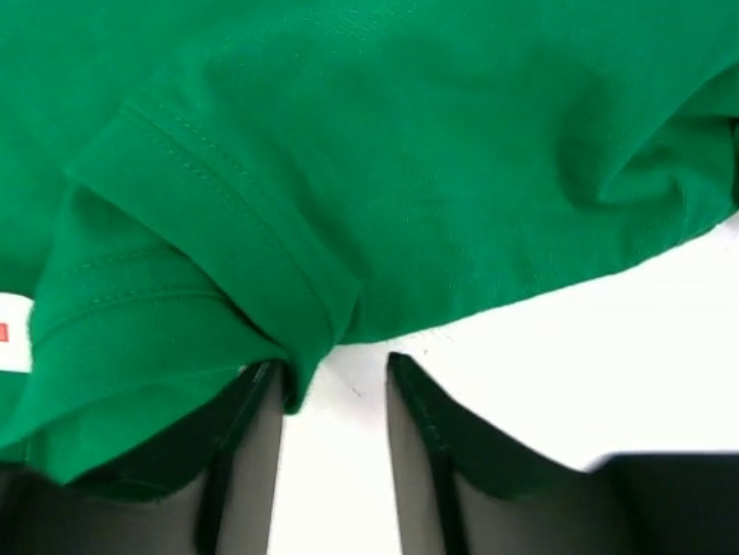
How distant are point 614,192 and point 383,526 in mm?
129

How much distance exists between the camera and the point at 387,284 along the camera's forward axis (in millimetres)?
172

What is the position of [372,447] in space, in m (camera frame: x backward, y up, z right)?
(-0.190, -0.054, 0.001)

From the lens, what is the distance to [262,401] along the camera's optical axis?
4.73 inches

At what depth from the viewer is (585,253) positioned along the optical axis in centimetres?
18.0

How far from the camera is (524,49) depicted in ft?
0.517

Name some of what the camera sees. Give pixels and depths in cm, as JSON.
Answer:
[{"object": "folded sleeve hem", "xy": [264, 255], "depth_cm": 15.8}]

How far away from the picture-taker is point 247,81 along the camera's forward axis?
150 millimetres

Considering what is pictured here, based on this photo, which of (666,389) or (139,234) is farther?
(666,389)

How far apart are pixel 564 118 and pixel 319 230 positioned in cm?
7.4

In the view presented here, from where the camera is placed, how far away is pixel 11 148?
0.150 m

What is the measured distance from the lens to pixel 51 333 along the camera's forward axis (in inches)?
5.88

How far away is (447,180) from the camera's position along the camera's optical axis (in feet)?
0.548

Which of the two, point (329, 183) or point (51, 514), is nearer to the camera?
point (51, 514)

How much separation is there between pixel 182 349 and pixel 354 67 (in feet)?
0.273

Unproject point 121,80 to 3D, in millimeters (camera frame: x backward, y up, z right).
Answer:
(-150, 51, -64)

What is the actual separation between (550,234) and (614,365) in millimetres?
54

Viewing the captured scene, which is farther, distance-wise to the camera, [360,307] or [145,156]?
[360,307]
